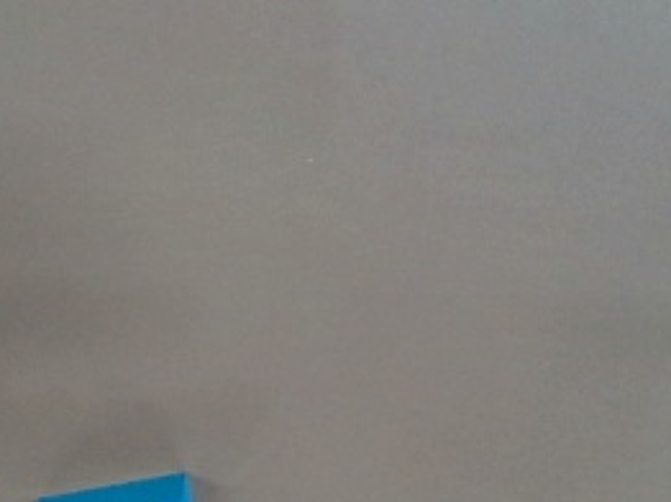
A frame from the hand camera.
pixel <234, 377> distance from lens - 59 cm.
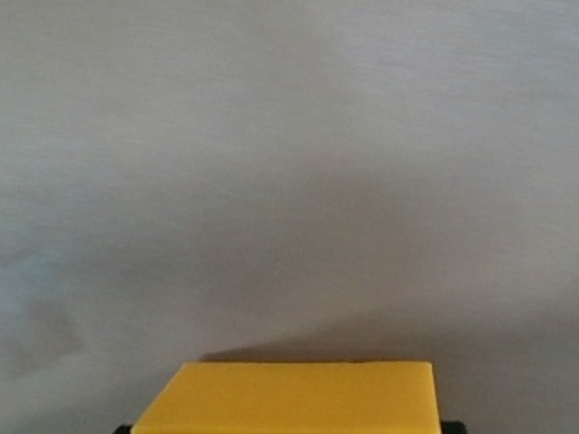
pixel <503, 142> distance from lens - 16 cm.
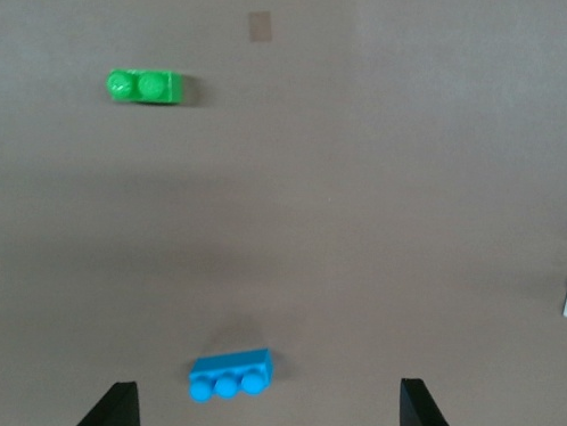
pixel <303, 344> distance from lens - 55 cm.
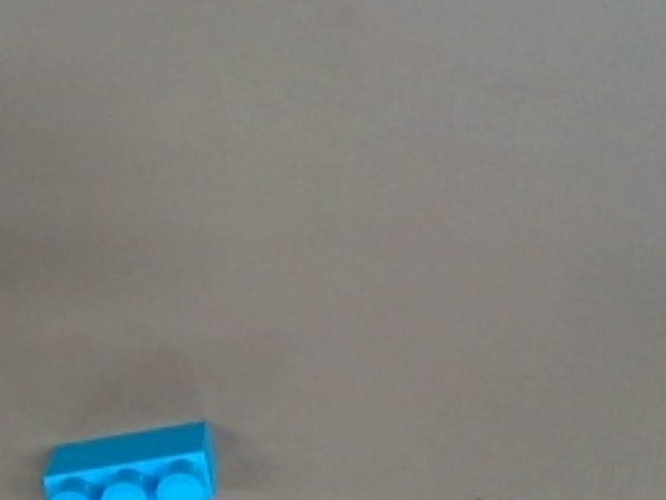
pixel <374, 431> distance from lens - 62 cm.
